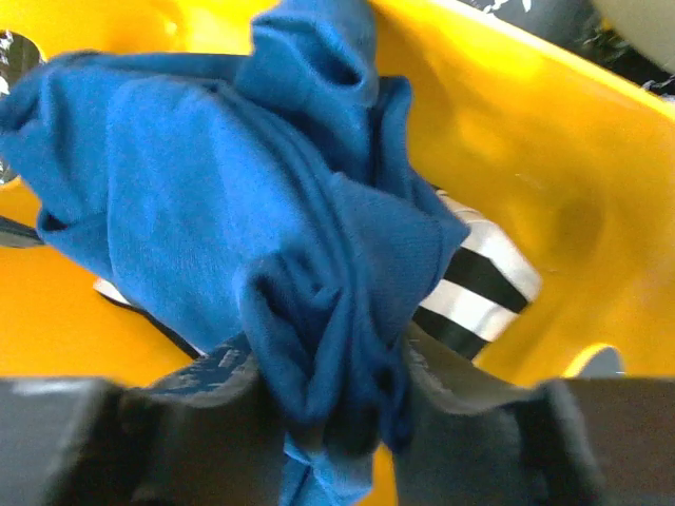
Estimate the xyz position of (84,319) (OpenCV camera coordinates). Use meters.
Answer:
(-0.152, 0.037, 0.242)

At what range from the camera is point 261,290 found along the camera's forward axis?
98 mm

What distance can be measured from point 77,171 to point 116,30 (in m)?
0.12

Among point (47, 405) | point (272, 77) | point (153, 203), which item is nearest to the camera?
point (47, 405)

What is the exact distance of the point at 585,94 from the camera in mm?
98

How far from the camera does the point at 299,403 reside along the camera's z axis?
0.09 metres

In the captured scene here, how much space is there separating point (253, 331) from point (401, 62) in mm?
105

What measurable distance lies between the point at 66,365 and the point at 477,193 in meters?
0.23

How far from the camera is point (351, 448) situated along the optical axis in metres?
0.10

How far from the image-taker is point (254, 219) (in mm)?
110

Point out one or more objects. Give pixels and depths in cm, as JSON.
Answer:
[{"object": "blue cloth", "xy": [212, 190], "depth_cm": 12.6}]

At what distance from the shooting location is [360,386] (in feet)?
0.33

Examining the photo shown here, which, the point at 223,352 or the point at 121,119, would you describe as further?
the point at 121,119

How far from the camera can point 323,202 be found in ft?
0.34

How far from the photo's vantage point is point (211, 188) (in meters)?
0.13

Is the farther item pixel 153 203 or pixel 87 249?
pixel 87 249

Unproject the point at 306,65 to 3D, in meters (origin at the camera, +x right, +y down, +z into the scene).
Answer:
(-0.010, -0.053, 0.113)

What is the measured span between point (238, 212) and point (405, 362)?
0.198 feet
